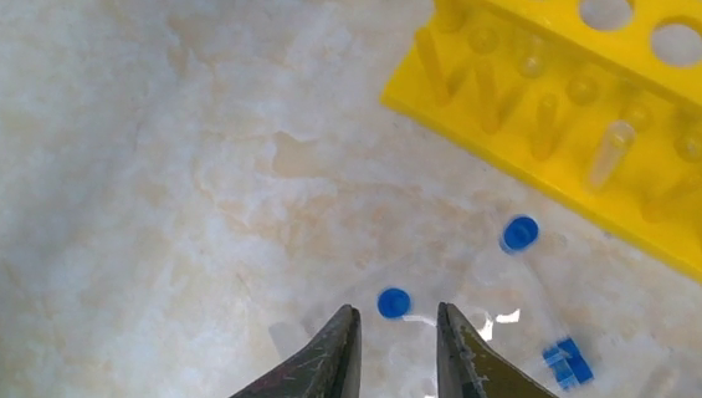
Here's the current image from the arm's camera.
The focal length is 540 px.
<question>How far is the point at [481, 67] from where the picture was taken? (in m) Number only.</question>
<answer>0.278</answer>
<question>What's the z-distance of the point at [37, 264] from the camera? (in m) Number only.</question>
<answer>0.377</answer>
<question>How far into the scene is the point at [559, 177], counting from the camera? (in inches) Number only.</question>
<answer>10.8</answer>
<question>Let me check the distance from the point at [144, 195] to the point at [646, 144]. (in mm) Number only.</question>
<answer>303</answer>
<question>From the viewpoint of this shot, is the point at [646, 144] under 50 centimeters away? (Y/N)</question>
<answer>Y.</answer>
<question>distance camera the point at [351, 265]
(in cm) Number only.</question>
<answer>31.2</answer>
